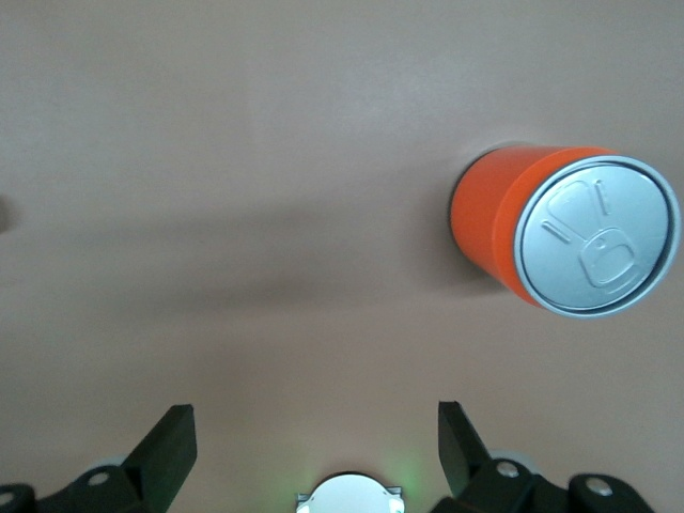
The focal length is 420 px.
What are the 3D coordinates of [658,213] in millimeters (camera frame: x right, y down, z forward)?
(307, -44, 400)

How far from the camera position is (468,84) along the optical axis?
55.5cm

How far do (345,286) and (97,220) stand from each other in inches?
14.75

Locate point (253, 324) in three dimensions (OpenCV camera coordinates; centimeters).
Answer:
(-14.2, 10.3, 64.5)

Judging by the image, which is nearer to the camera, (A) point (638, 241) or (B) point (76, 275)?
(A) point (638, 241)

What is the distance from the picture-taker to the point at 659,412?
2.300ft

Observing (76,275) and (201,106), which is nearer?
(201,106)

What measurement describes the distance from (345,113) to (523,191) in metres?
0.27

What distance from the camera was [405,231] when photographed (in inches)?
23.99

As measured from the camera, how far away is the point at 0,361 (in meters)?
0.65

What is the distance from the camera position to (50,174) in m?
0.58

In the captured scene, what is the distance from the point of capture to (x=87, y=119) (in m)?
0.56

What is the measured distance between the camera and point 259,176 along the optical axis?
0.58 m

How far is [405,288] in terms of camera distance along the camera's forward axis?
0.63 metres

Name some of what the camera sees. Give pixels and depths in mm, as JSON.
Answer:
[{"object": "brown table", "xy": [236, 160], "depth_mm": 577}, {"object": "orange can", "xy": [494, 227], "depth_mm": 444}, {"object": "grey pull-tab lid", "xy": [597, 236], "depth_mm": 404}]

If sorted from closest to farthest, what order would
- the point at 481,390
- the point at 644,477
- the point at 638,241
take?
1. the point at 638,241
2. the point at 481,390
3. the point at 644,477

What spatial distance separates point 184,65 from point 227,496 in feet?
2.33

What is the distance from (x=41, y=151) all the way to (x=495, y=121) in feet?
2.07
